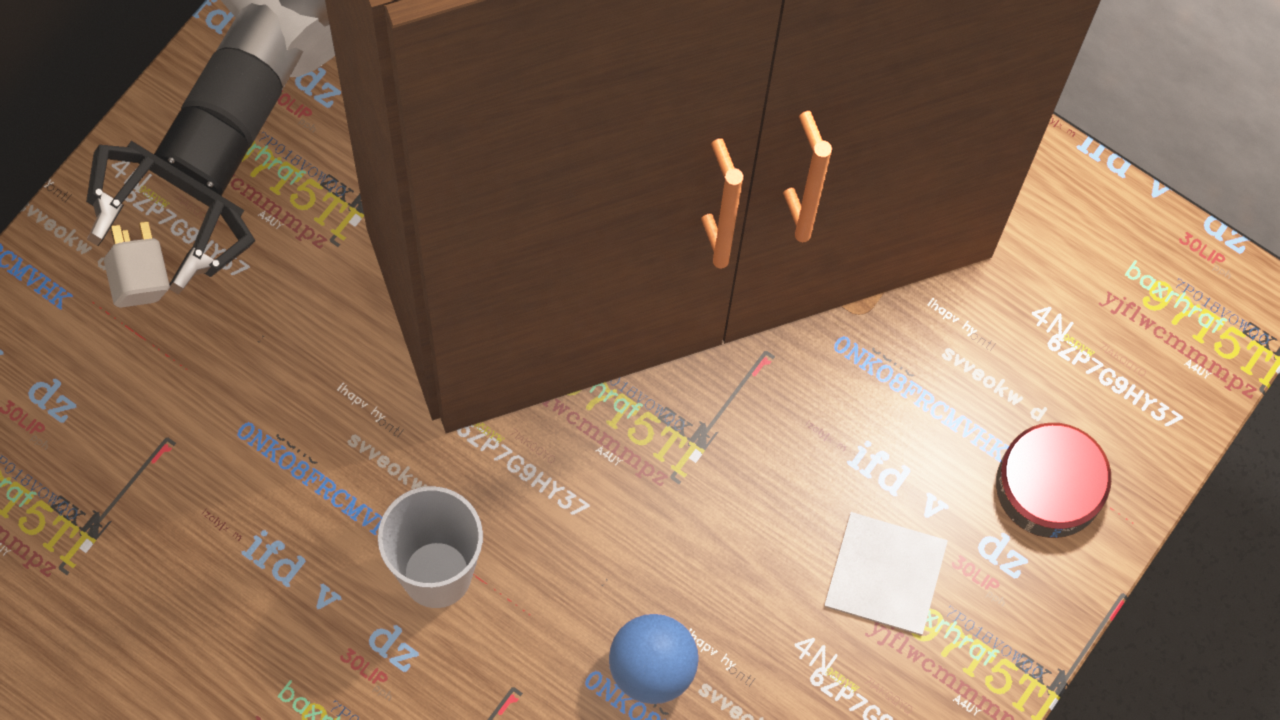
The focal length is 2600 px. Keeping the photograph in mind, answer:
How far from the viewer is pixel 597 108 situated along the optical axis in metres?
1.550

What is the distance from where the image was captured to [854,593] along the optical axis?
1.984 m

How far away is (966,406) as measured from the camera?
2.042m

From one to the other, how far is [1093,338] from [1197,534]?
710 millimetres

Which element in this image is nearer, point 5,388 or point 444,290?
point 444,290

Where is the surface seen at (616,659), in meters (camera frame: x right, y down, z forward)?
(-0.017, 0.220, 1.914)

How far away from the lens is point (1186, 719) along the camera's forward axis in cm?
264.3

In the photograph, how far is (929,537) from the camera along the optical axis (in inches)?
78.76

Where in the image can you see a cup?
(431, 544)

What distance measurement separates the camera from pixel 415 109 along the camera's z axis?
1.466 meters

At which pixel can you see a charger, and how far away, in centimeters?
(135, 268), 193.0 centimeters

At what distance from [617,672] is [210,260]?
1.434 ft

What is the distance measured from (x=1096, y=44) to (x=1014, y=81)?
988 mm

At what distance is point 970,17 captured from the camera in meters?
1.617

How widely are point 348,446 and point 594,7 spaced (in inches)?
26.64

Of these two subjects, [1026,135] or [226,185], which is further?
[226,185]

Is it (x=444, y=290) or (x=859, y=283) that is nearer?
(x=444, y=290)

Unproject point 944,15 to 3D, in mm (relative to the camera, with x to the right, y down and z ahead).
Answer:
(187, -212, 1600)

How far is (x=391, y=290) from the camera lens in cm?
200.6
